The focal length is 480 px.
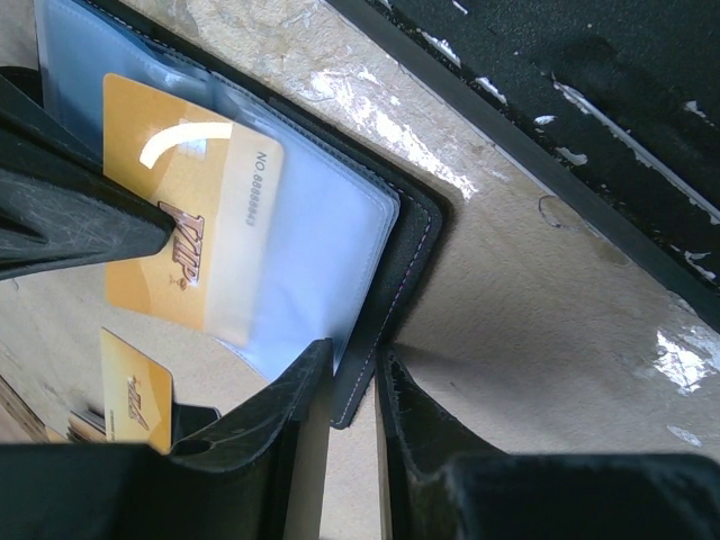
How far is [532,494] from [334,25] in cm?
11.0

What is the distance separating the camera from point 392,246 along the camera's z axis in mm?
124

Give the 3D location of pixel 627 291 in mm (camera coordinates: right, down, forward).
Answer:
(58, 5, 102)

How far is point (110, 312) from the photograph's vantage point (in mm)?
246

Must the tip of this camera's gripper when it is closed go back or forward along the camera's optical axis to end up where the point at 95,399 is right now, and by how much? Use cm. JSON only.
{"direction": "forward", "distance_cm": 17.0}

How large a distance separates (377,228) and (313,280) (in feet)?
0.10

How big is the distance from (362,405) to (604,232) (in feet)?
0.34

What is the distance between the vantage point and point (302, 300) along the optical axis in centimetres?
14.8

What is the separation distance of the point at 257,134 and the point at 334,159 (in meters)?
0.02

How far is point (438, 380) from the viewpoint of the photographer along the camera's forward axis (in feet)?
0.47

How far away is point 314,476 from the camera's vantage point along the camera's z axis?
98 millimetres

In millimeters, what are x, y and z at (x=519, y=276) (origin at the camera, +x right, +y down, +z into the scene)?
(38, 1, 115)

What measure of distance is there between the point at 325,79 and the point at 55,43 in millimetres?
99

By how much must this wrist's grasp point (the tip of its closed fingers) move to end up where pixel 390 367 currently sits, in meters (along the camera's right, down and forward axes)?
(0.009, -0.002, -0.033)

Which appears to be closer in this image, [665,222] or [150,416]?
[665,222]

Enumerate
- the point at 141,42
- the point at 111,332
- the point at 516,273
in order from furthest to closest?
1. the point at 111,332
2. the point at 141,42
3. the point at 516,273

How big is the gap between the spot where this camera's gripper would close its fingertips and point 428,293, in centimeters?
3.3

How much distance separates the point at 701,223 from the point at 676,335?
2.8 centimetres

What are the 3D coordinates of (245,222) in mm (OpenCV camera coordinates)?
(-33, -14, 144)

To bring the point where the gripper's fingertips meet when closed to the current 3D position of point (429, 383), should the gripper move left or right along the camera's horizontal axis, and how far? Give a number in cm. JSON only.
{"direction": "right", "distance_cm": 2.3}

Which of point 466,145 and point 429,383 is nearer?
point 466,145

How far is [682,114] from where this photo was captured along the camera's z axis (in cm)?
8.0

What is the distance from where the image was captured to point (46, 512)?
0.03 metres

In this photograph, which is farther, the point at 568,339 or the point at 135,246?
the point at 135,246

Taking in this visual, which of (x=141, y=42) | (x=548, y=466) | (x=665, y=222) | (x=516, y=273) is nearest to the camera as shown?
(x=548, y=466)

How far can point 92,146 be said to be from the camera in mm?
169

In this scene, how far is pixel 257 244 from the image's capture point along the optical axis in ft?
0.48
